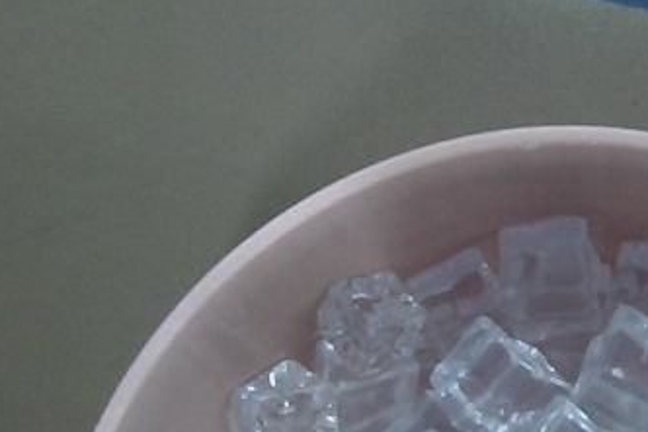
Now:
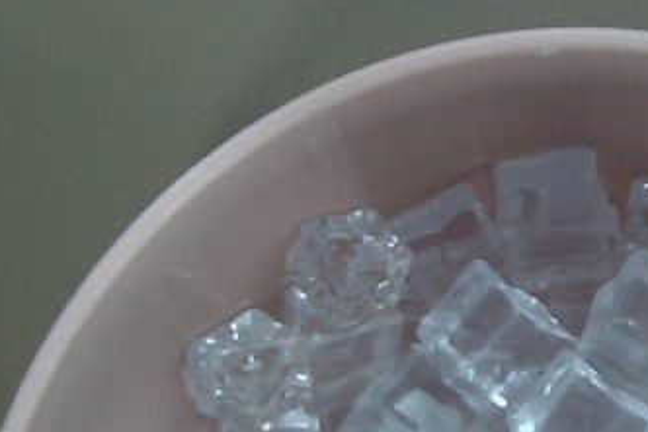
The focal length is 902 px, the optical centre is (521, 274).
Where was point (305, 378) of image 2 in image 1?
[333, 420]
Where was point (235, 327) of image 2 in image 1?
[272, 376]
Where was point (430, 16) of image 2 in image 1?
[447, 95]
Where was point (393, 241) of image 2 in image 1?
[408, 301]
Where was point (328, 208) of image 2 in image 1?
[354, 271]
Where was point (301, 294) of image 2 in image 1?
[329, 346]
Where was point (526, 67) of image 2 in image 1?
[515, 156]
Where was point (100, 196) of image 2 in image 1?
[157, 257]
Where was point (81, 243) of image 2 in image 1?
[140, 299]
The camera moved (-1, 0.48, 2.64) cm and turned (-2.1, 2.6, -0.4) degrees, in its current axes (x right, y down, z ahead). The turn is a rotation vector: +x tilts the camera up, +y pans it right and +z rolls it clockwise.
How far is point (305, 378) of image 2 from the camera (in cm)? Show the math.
Match in image 1: (333, 420)
Lens distortion: small
Without the rotation = (333, 420) rotated by (2.1, -2.6, 0.4) degrees = (290, 386)
Shift in x = 290 - 305 = -15 px
Pixels from centre = 290 - 521 = -231 px
Depth = (focal length × move right - pixels from centre × move ahead) / shift = (902 × (-1) - (-231) × 2.64) / (-15) = (-902 - (-609.84)) / (-15) = -292.16 / (-15) = 19.5 cm
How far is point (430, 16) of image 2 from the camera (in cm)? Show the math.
Match in image 1: (447, 95)
Lens distortion: small
Without the rotation = (447, 95) rotated by (2.1, -2.6, 0.4) degrees = (406, 59)
Shift in y = 59 - 16 = 43 px
Pixels from centre = 59 - 274 = -215 px
Depth = (focal length × move down - pixels from centre × move ahead) / shift = (902 × 0.48 - (-215) × 2.64) / 43 = (432.96 - (-567.6)) / 43 = 1000.56 / 43 = 23.3 cm
